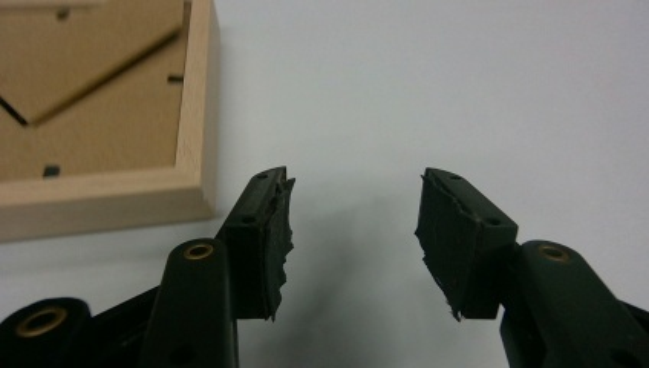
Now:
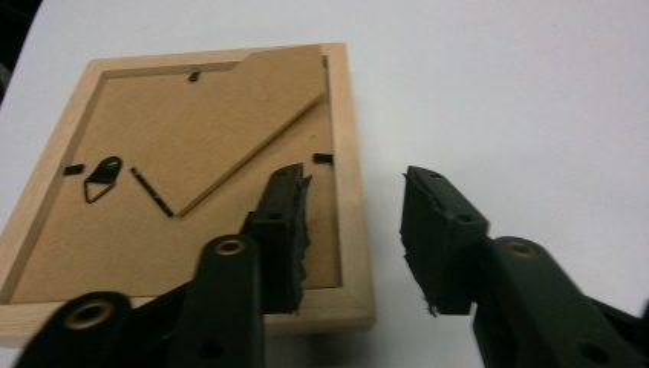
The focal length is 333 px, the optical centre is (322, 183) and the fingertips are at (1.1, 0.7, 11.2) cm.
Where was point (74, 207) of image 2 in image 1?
out of view
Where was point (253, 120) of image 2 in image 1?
[112, 46]
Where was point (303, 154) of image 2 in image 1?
[160, 77]
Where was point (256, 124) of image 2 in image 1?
[114, 49]
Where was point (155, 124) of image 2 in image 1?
[16, 53]
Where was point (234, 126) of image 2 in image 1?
[94, 51]
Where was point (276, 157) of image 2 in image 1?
[136, 80]
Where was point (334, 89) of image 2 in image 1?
[193, 25]
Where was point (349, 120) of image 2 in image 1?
[204, 49]
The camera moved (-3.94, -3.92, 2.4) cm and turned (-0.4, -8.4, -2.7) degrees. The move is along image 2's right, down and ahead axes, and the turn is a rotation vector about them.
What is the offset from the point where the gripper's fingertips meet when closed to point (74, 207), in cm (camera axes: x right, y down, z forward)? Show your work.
Match in image 1: out of view, so can't triangulate
Estimated depth ≈ 12.0 cm
Right of the camera ≈ -9.1 cm
Down from the camera ≈ 0.9 cm
Offset = (right, down, depth) - fingertips = (-9.1, 0.9, 12.0) - (1.1, 0.7, 11.2) = (-10.2, 0.2, 0.8) cm
Would the fingertips close on that exact spot? no
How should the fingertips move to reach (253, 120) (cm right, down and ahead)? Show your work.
Match in image 1: (112, 46)
Lens distortion: small
With the camera's turn undone = (112, 46) rotated by (0.4, 8.4, 2.7) degrees = (180, 46)
Parallax in y = 46 - 120 = -74 px
Pixels from centre = 46 - 183 = -137 px
Depth = (focal length × move down - pixels from centre × move ahead) / parallax = (333 × (-3.92) - (-137) × 2.4) / (-74) = (-1305.36 - (-328.8)) / (-74) = -976.56 / (-74) = 13.2 cm
Right of the camera = (x - centre x) × depth / focal length = (253 - 322) × 13.2 / 333 = -2.7 cm
Down from the camera = (y - centre y) × depth / focal length = (120 - 183) × 13.2 / 333 = -2.5 cm
Offset = (right, down, depth) - fingertips = (-2.7, -2.5, 13.2) - (1.1, 0.7, 11.2) = (-3.8, -3.2, 2.0) cm
Would the fingertips close on that exact spot? no
